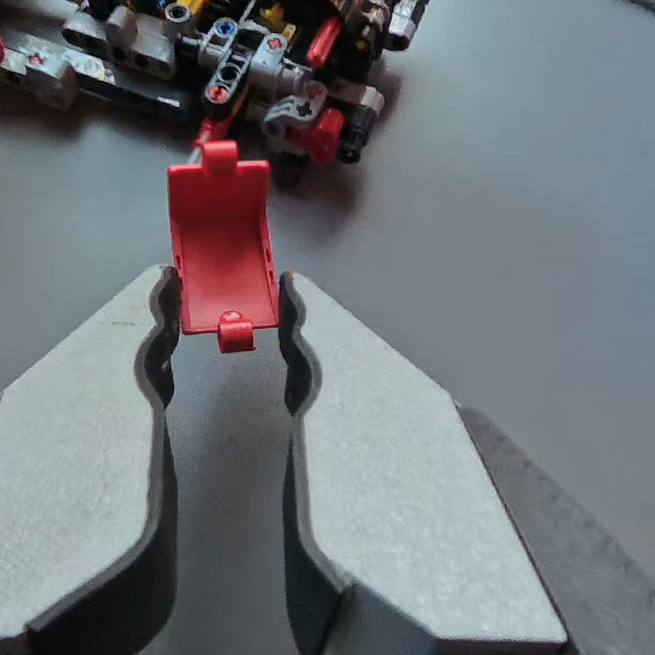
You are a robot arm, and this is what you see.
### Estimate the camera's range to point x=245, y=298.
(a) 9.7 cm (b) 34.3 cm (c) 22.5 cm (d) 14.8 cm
d

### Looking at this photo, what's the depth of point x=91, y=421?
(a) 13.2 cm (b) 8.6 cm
b

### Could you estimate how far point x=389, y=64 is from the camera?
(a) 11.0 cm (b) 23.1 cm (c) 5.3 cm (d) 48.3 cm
b

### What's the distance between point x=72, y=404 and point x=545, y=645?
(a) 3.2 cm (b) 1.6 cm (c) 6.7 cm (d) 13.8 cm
c

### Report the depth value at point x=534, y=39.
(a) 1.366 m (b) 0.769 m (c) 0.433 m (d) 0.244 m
d

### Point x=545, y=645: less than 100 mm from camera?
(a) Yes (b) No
a

